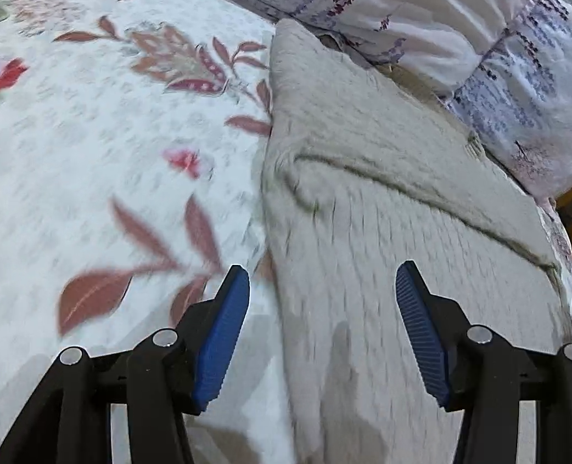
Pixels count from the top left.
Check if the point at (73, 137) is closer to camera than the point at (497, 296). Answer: Yes
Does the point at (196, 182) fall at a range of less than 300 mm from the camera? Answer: Yes
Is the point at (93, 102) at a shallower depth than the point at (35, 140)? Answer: No
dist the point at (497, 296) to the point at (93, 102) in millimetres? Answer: 336
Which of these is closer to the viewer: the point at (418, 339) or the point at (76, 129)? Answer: point at (418, 339)
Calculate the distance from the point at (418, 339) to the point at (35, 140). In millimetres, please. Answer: 167
